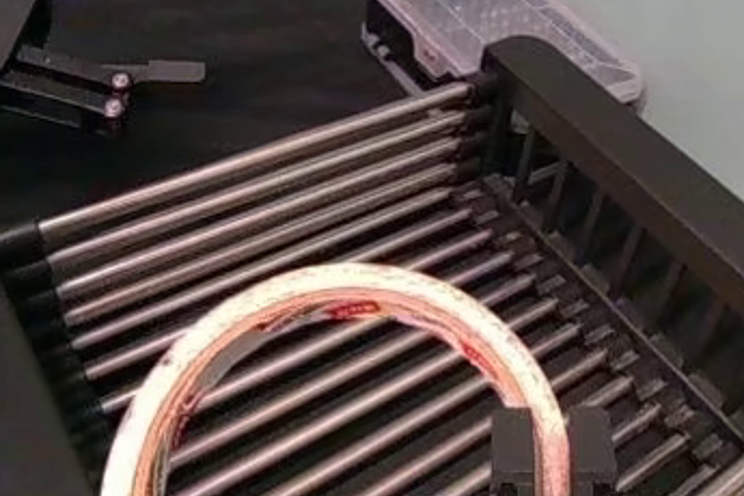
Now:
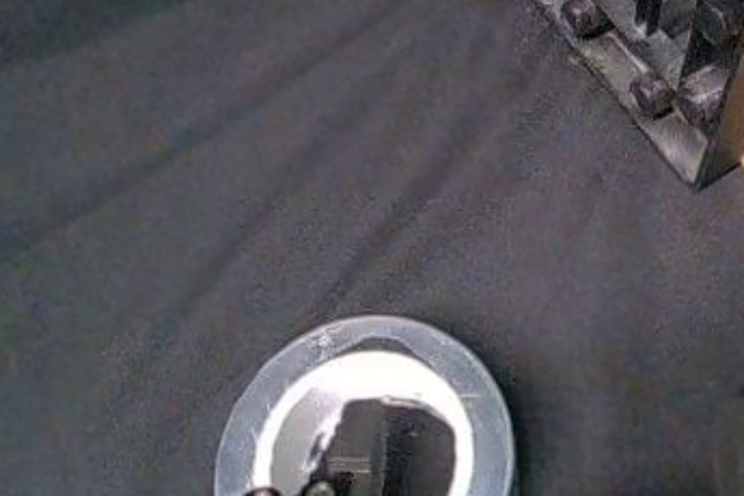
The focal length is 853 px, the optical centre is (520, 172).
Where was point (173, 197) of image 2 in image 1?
out of view
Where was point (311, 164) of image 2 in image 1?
out of view
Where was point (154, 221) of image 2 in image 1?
out of view
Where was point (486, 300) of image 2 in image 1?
out of view
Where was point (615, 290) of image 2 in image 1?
out of view
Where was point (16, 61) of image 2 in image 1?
out of view
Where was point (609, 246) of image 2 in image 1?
out of view
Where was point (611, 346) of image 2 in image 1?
out of view
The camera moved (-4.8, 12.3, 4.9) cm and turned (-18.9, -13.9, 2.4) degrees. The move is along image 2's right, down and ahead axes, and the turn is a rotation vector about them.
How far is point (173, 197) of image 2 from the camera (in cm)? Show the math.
Match in image 1: out of view, so can't triangulate
Estimated depth ~ 22.7 cm
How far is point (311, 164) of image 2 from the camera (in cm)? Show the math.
Match in image 1: out of view, so can't triangulate
Estimated depth ~ 22.9 cm
